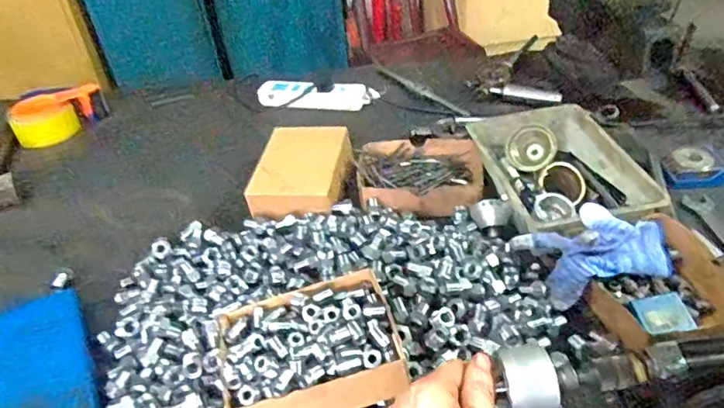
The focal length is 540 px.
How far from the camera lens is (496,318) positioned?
0.561 m

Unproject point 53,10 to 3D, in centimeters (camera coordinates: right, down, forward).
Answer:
(-133.5, -83.8, 233.6)

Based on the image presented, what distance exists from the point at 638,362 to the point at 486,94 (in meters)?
0.727

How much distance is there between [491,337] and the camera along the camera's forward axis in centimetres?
53.4

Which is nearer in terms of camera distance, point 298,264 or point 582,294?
point 582,294

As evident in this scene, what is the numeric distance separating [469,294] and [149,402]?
336 mm

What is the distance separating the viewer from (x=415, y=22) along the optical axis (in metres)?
2.080

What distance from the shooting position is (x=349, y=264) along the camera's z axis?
0.634 meters

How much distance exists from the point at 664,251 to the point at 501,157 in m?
0.268

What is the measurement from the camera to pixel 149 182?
2.912 feet

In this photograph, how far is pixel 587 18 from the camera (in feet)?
3.319

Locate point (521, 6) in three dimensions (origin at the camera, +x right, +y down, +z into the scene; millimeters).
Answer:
(651, -806, 2204)

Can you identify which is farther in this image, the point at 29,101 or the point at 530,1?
the point at 530,1

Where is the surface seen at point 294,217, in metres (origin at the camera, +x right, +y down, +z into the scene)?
(-0.089, 0.018, 0.713)

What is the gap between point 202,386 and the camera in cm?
52.5

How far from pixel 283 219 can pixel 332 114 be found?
0.350 m

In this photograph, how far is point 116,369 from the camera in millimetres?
562

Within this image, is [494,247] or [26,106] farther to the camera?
[26,106]

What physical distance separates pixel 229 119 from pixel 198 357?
58.4 cm

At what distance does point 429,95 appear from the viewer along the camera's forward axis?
101.0 cm

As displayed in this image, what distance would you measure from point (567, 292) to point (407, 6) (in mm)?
1682

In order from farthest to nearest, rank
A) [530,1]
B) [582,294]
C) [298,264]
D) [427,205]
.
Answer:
[530,1] → [427,205] → [298,264] → [582,294]

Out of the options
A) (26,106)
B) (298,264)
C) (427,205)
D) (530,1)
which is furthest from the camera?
(530,1)
